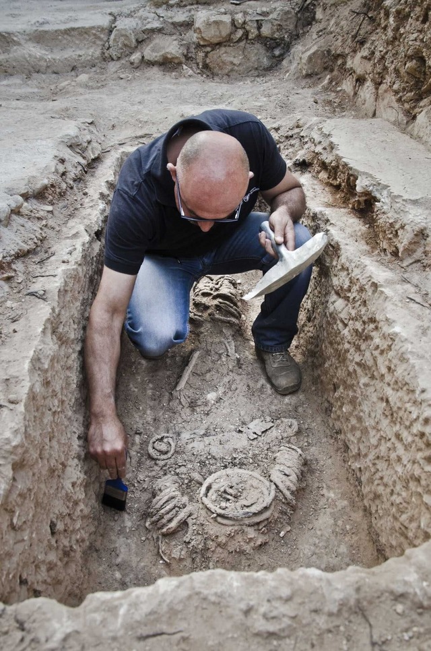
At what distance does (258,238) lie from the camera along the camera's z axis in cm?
277

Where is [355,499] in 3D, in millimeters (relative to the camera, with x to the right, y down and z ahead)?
(622, 768, 2117)

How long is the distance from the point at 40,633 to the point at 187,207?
63.4 inches

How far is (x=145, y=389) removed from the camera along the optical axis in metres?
2.70

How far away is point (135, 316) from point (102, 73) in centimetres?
402

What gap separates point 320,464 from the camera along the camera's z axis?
2328 mm

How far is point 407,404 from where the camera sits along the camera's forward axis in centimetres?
172

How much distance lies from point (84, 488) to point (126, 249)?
107 centimetres

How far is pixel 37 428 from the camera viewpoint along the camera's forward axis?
1640 millimetres

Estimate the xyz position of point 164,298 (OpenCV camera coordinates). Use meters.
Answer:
(-0.29, -0.15, 2.69)

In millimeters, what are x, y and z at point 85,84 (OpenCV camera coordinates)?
(-1419, -2635, 5234)

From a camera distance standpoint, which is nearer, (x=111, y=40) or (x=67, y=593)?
(x=67, y=593)

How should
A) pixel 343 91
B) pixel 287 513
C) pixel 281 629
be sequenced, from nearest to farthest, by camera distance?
pixel 281 629
pixel 287 513
pixel 343 91

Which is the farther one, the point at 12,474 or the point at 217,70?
the point at 217,70

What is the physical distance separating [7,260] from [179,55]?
4203mm

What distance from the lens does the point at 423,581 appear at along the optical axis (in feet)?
3.88

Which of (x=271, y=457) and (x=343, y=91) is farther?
(x=343, y=91)

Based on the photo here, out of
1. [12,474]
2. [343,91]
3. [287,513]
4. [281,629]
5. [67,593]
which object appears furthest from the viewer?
[343,91]

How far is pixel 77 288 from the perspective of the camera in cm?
230

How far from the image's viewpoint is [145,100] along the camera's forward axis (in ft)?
15.4

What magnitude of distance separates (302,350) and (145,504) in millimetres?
1336

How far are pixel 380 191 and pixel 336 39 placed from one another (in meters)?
2.79

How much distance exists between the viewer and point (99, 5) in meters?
5.99
